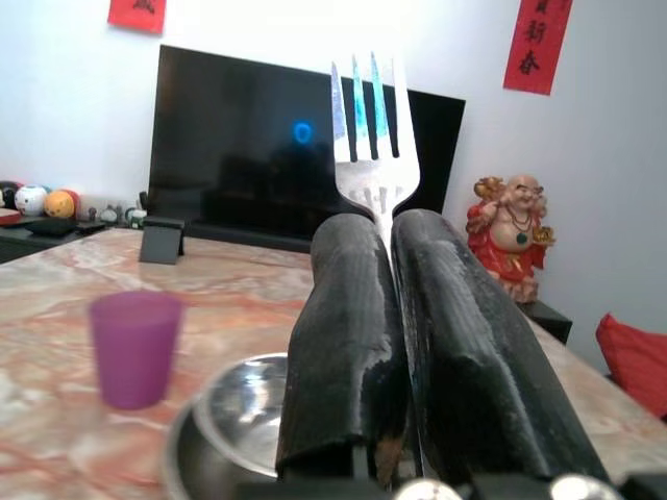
Query: how far away is the spot at pixel (53, 194) from the camera in this shot
Result: 1.38m
Query: In terms of depth, which comes first from the camera: the spot at pixel (431, 257) or the spot at pixel (125, 465)?
Result: The spot at pixel (431, 257)
Query: What distance is the spot at pixel (512, 231) from the camera at?
Result: 1.34m
Query: Depth of the spot at pixel (74, 447) from the viewer?
Result: 0.33m
Query: Depth reading at the spot at pixel (118, 211)?
Result: 1.43m
Query: Say the depth of the spot at pixel (8, 202).
Result: 1.36m
Query: Taking depth into account, what's the distance between the spot at pixel (8, 202) and the spot at pixel (74, 447)?
Result: 1.37m
